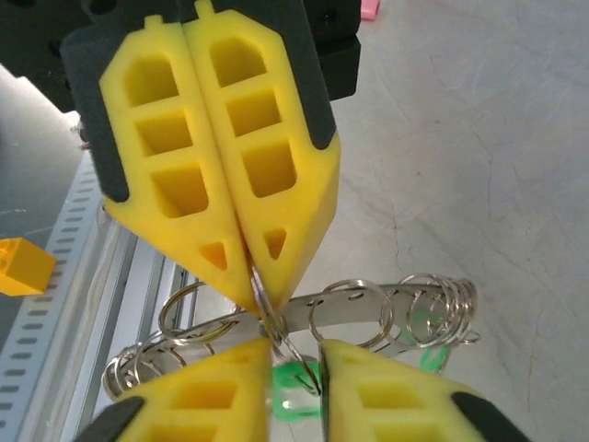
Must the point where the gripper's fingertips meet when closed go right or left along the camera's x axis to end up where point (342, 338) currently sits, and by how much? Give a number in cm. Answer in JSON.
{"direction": "right", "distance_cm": 3.3}

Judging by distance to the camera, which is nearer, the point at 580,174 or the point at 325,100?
the point at 325,100

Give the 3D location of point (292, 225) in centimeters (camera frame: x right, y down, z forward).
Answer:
(0.0, 0.1, 7.5)

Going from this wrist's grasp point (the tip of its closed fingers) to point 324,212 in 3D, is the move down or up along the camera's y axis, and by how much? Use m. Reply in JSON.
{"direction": "up", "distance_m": 0.037}

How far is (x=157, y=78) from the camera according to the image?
79 millimetres

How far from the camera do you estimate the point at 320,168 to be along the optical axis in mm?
75

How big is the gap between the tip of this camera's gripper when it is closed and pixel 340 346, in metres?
0.015

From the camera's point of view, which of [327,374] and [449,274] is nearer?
[327,374]

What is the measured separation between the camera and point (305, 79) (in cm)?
7.5

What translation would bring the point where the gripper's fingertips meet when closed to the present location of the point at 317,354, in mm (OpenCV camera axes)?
(16, 50, 139)

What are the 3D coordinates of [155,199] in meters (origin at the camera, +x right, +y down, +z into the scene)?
(-0.028, -0.005, 0.074)

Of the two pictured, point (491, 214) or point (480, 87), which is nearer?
point (491, 214)

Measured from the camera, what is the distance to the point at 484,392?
0.675 ft

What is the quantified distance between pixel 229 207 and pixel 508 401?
21.2 cm

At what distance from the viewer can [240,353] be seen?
8.2 centimetres

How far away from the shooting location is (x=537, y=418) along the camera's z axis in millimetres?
195

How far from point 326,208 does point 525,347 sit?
203 mm

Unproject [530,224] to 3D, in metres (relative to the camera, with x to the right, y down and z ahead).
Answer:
(0.169, 0.001, 0.253)

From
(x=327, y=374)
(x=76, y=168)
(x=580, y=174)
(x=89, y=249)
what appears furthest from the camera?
(x=76, y=168)

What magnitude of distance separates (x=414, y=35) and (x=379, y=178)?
0.195 m

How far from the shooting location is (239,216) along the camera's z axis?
0.075 m

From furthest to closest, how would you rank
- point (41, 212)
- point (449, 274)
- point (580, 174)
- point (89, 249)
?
point (41, 212), point (89, 249), point (580, 174), point (449, 274)

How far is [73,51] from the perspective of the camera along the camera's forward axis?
7.6 centimetres

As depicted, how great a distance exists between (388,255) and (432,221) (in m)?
0.043

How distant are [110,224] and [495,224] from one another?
31.3 centimetres

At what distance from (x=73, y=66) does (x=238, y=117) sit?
36 mm

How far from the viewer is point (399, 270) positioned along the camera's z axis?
0.829 feet
